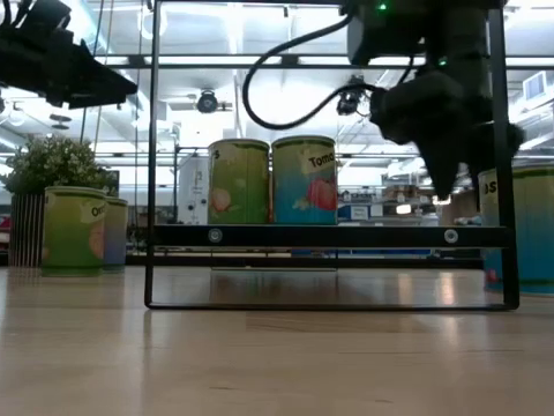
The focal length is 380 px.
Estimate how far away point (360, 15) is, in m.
0.359
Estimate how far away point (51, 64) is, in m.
0.372
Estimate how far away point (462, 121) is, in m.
0.304
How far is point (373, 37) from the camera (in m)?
0.361
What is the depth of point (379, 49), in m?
0.373
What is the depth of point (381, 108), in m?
0.328
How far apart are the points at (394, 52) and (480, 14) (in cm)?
8.1
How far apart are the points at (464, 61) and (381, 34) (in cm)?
7.9
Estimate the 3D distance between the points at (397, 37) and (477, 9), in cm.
7.7
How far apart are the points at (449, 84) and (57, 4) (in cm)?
41.9
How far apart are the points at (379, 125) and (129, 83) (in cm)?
29.3
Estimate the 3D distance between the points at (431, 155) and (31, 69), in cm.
42.6
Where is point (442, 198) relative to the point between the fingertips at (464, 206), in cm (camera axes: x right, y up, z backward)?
-3.4, 0.7, 2.6
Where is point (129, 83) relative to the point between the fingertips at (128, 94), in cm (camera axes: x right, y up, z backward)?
1.5, -0.1, 4.4
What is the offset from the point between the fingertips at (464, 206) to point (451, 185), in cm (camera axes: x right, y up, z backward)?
-3.0, 1.7, 3.3
